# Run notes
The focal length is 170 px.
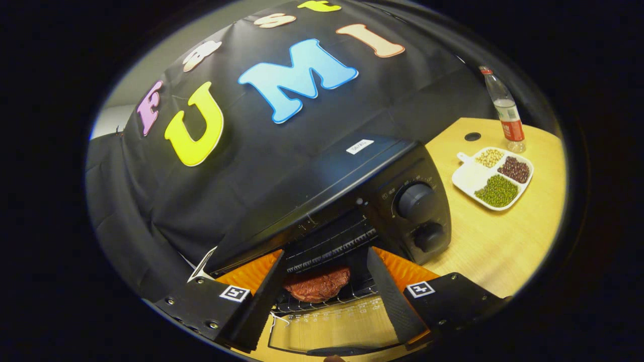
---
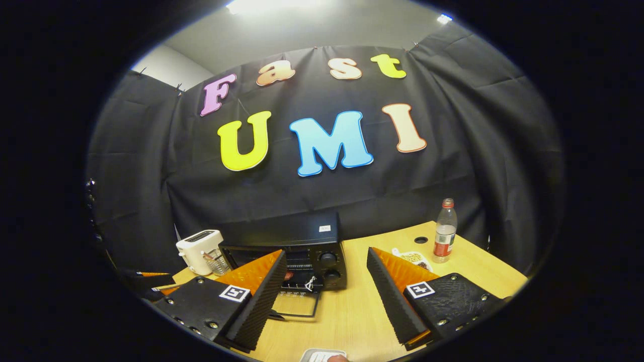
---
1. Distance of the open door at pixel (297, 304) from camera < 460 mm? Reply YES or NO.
YES.
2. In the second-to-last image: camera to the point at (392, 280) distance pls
78 mm.
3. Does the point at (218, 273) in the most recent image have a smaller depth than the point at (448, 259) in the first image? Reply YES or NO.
NO.
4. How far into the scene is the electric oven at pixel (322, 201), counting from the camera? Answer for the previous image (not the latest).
119 mm.
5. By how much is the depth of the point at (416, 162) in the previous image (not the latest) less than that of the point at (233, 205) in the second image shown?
594 mm.
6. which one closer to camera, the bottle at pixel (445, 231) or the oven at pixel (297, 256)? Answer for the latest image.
The bottle.
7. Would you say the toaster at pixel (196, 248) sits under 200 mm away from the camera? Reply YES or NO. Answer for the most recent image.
NO.
